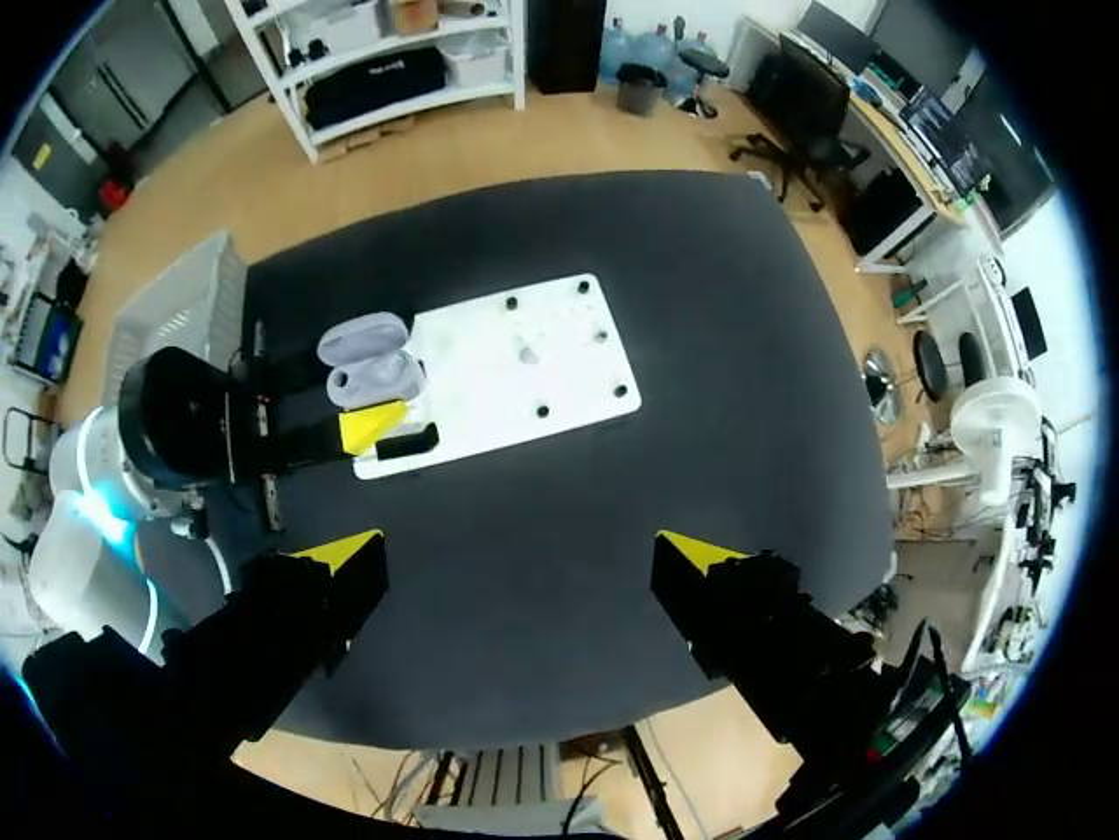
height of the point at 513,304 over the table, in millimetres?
Around 16 mm.

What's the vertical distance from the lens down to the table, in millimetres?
Around 357 mm.

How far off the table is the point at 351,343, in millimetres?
Around 201 mm.

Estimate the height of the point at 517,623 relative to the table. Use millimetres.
Around 0 mm.

